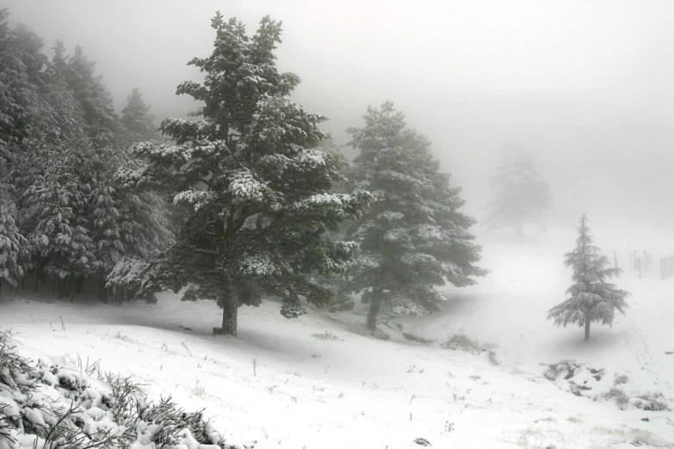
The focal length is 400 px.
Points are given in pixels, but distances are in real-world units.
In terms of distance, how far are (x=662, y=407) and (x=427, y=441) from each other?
1044cm

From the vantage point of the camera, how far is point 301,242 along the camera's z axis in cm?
1384

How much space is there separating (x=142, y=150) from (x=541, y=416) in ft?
44.9

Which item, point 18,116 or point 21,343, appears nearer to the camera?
point 21,343

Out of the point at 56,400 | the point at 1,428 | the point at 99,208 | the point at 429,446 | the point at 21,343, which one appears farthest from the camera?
the point at 99,208

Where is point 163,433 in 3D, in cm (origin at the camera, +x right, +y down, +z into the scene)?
(-170, 205, 390)

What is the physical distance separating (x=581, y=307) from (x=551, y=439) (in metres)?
12.0

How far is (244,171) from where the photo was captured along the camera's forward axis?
13.0 m

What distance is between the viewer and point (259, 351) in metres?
13.4

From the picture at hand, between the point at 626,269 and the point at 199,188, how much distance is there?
4375cm

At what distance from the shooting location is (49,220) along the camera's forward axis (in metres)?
17.3

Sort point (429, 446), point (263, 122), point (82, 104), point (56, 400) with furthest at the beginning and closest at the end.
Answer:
1. point (82, 104)
2. point (263, 122)
3. point (429, 446)
4. point (56, 400)

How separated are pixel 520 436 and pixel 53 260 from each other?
63.9 ft

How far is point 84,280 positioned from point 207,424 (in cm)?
2236

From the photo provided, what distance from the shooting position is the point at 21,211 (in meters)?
18.1

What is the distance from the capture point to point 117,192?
19.8m

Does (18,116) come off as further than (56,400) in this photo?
Yes

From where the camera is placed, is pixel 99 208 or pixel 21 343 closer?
pixel 21 343

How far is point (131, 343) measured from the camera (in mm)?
8977

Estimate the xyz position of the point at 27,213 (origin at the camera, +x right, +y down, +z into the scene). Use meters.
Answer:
(-13.96, -0.48, 18.00)

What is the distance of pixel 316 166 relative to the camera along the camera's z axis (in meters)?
13.1

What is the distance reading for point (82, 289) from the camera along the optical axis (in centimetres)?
2234

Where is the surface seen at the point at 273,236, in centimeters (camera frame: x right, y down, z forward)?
(-227, 45, 1425)
